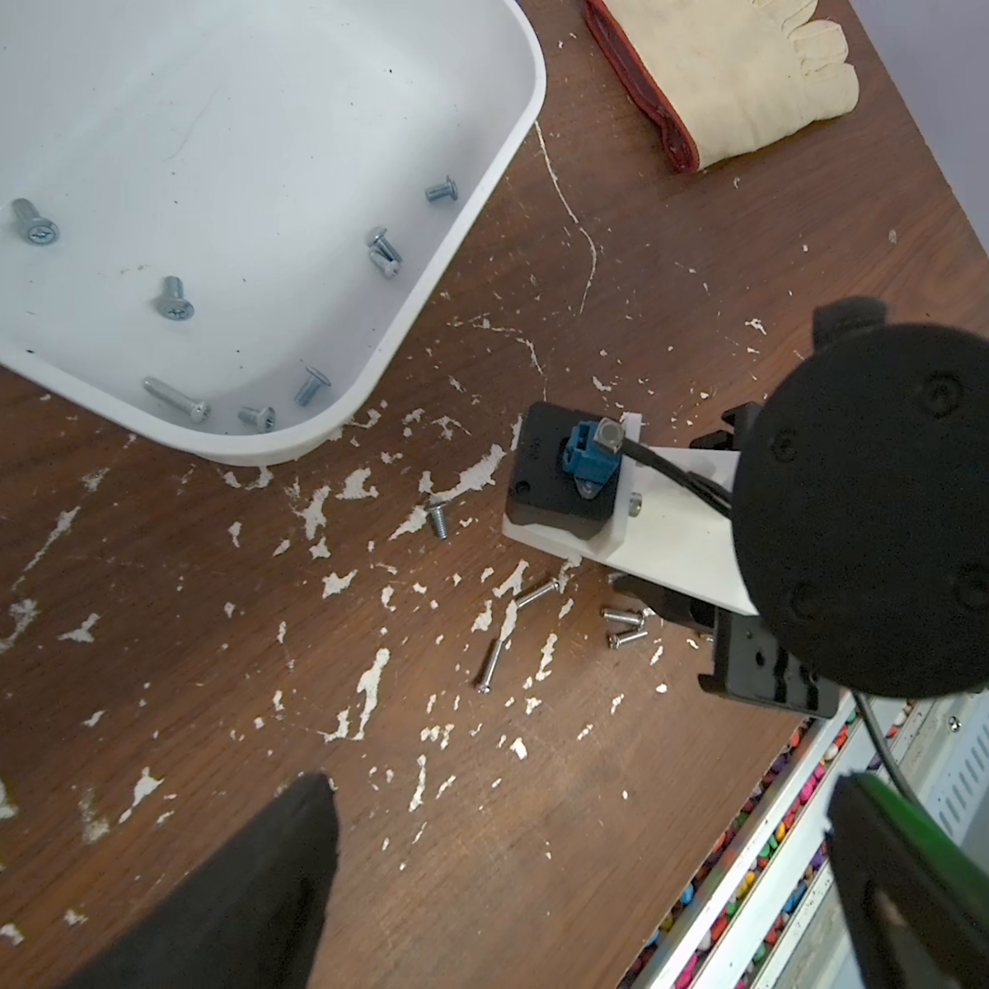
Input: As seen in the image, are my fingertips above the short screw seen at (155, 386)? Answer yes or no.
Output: No
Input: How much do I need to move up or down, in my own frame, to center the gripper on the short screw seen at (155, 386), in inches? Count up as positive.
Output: 0.9
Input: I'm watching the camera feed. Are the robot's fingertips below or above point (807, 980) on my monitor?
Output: Above
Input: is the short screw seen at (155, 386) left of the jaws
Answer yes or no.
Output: Yes
